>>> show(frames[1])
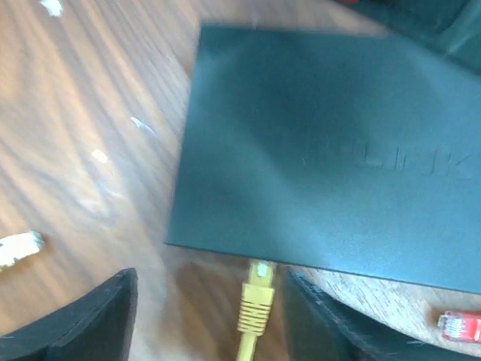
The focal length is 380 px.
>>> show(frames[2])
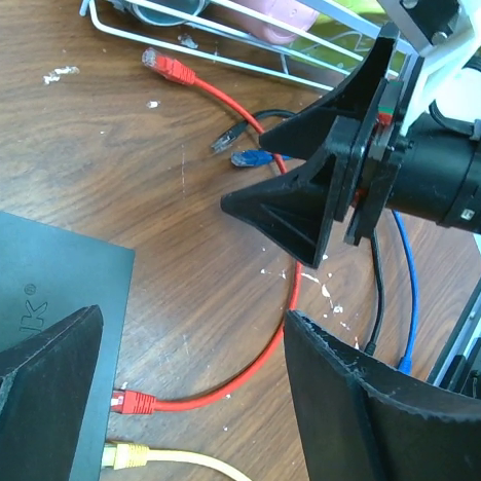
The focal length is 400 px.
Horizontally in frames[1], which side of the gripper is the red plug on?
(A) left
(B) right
B

